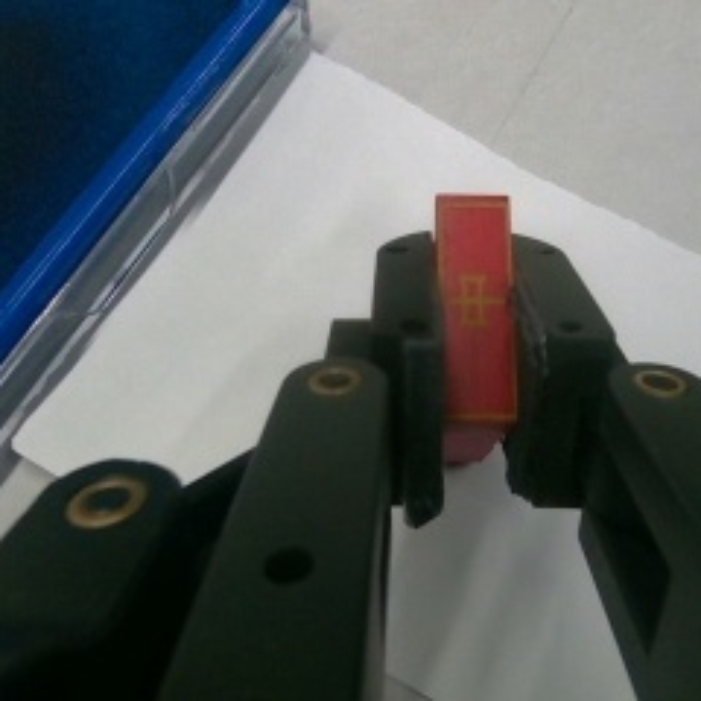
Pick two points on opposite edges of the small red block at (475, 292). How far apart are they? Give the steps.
Physical span ≈ 4.3 cm
Endpoints: (471, 195), (482, 455)
Span in pixels = √((482 − 471)² + (455 − 195)²) = 260 px
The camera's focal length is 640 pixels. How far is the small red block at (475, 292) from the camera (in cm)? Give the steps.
Depth = focal length × physical span / span in pixels = 640 × 4.3 / 260 = 10.6 cm
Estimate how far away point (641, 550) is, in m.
0.077
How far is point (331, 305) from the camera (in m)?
0.130
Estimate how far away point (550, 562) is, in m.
0.117
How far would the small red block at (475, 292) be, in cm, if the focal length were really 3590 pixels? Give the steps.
Depth = focal length × physical span / span in pixels = 3590 × 4.3 / 260 = 59.4 cm
